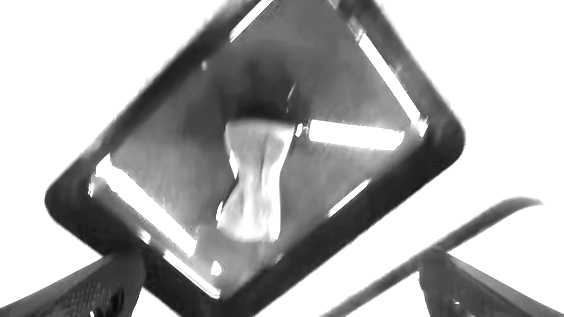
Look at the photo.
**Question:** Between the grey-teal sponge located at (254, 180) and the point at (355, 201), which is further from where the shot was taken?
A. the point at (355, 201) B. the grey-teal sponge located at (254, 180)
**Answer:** A

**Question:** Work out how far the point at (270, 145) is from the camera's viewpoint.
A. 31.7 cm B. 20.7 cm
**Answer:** B

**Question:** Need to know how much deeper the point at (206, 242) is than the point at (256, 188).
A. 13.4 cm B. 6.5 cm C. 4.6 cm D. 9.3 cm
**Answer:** C

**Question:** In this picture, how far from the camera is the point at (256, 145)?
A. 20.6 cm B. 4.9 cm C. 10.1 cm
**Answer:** A

